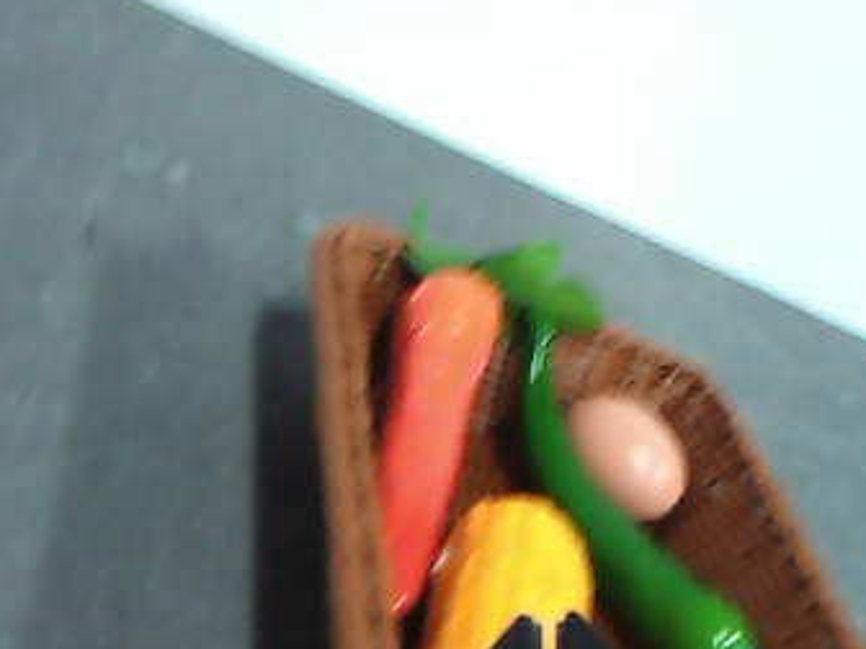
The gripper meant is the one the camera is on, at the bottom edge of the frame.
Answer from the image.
Distance the end effector must still advance to draw level with the red-orange carrot (meters)? Answer: 0.262
gap between jaw tips and the pale egg (meters)? Answer: 0.343
What's the depth to the green pepper (meters)? Answer: 0.423
Lateral offset, tool tip to the green pepper (meters)? Positive means right. Answer: 0.025
Report fingertip-to-orange-yellow corn range. Answer in meters. Answer: 0.208
